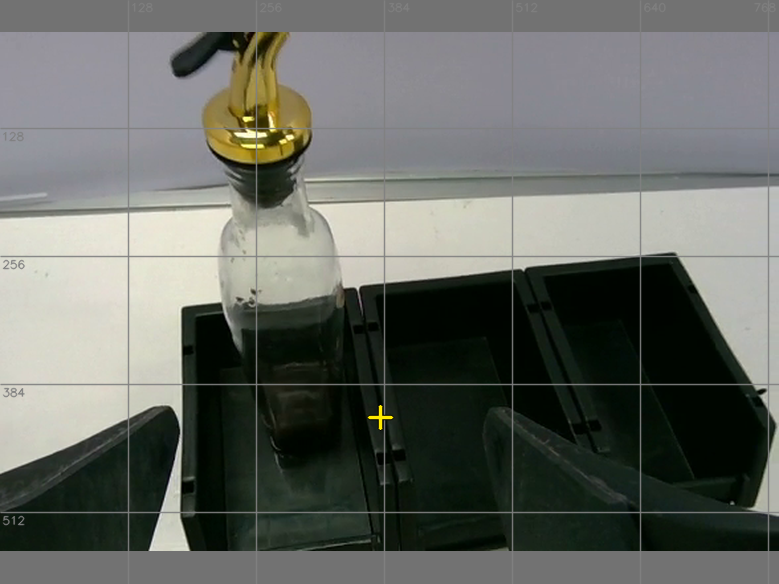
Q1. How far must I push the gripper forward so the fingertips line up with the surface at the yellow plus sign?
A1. 9.1 cm or so.

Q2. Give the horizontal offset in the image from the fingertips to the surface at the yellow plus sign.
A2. It's 2.4 cm to the right.

